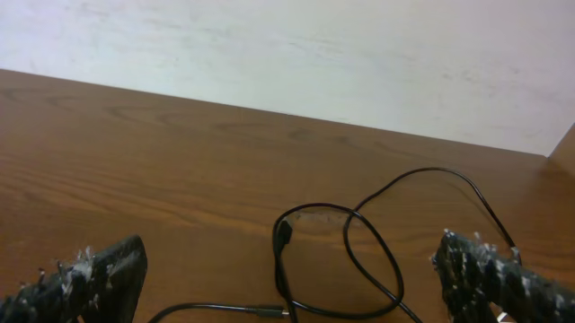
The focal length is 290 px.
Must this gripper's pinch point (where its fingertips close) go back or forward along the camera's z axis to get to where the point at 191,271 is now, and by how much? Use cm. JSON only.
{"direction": "forward", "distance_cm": 17.9}

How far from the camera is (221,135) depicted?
500 mm

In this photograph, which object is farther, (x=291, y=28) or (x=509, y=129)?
(x=509, y=129)

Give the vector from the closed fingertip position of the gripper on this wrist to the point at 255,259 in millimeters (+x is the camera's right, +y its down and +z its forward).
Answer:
(-30, 66, 200)

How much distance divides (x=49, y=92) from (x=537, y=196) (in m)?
0.88

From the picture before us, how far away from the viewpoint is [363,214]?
37.5 centimetres

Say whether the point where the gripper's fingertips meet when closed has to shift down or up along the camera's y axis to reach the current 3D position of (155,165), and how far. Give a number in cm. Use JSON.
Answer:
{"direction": "up", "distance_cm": 2.7}

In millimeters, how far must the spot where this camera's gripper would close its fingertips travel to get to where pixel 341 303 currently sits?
203

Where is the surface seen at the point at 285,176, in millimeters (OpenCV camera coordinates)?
(0, 23, 424)

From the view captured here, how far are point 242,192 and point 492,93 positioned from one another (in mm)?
511

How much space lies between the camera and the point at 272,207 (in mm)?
364

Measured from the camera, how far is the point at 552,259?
0.35 m

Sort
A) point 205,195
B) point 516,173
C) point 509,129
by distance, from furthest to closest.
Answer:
1. point 509,129
2. point 516,173
3. point 205,195

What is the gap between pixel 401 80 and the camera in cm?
54.9

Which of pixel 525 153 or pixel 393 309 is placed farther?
pixel 525 153

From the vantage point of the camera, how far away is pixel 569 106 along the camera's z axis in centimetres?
55.2

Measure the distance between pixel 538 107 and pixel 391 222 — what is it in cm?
44.0

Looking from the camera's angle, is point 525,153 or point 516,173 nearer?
point 516,173

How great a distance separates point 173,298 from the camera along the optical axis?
0.820ft

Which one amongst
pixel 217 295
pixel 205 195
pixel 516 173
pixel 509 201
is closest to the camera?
pixel 217 295

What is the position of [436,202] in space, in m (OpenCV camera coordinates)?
(0.218, 0.061, 0.419)

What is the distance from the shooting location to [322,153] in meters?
0.49

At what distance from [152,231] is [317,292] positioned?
7.16 inches

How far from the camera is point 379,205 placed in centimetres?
39.5

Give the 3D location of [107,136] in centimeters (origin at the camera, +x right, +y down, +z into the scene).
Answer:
(-27.6, -3.6, 45.0)

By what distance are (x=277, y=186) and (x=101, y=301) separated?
1.088ft

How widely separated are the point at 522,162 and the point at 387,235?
1.357 feet
